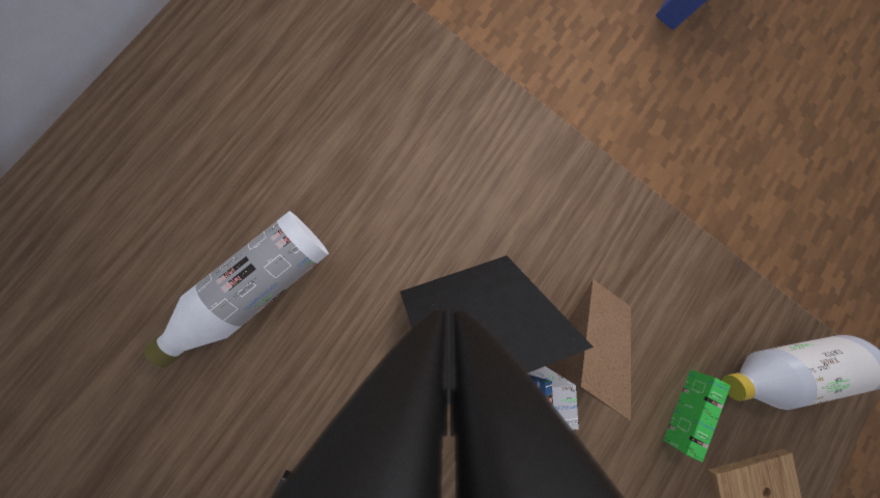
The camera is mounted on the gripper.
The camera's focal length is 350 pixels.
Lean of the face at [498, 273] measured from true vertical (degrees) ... 32 deg
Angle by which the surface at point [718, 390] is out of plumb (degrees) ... 90 deg
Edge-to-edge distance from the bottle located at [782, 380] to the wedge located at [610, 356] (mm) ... 135 millimeters
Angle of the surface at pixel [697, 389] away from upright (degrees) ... 0 deg
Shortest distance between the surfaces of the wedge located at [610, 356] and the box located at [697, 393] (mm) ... 113 millimeters
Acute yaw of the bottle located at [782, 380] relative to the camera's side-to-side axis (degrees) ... 8 deg
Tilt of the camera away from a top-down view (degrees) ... 8 deg
